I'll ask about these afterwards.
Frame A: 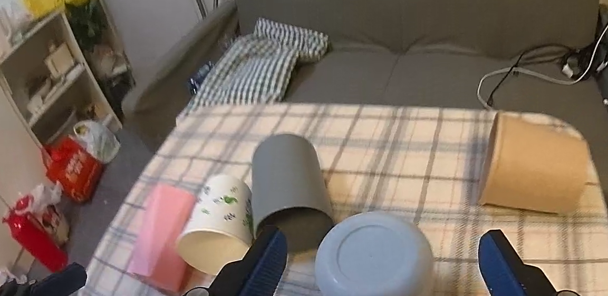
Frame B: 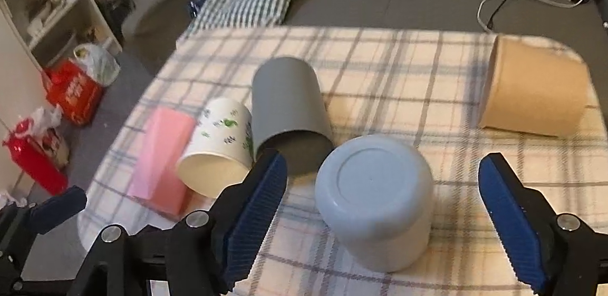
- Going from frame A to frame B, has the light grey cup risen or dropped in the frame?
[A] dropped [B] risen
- B
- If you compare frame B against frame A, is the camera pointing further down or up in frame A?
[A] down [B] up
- B
